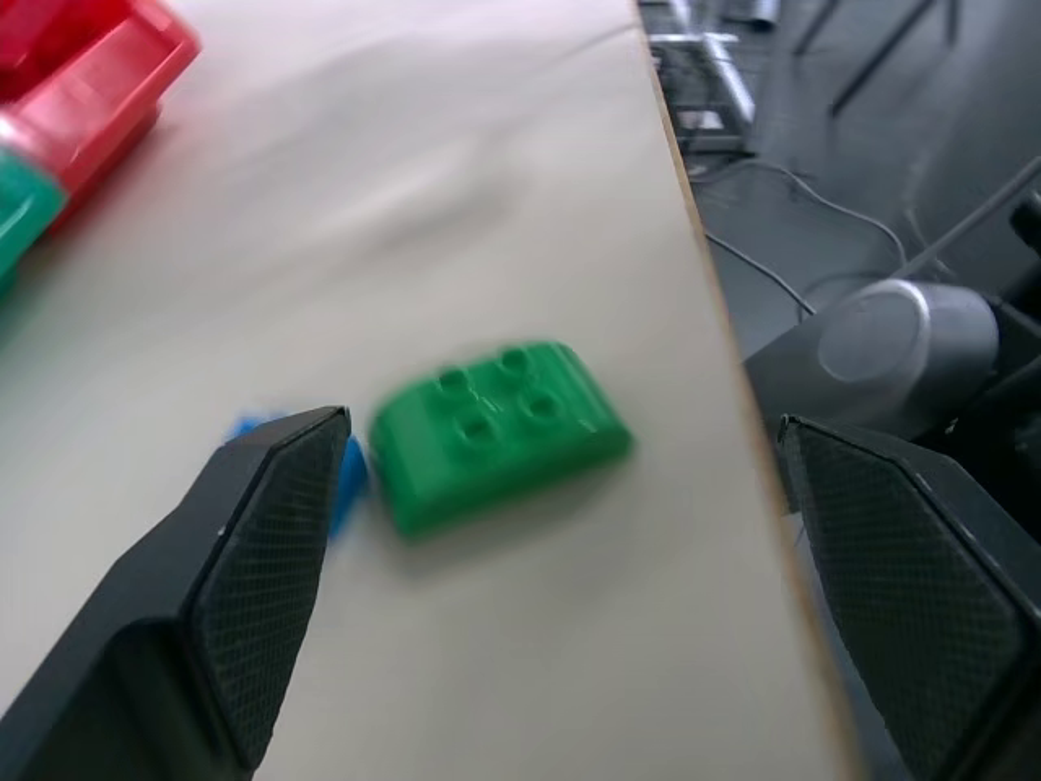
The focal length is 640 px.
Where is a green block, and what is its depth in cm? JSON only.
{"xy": [508, 423], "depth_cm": 15.1}
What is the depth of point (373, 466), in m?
0.160
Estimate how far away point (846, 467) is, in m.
0.085
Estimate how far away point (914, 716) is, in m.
0.070
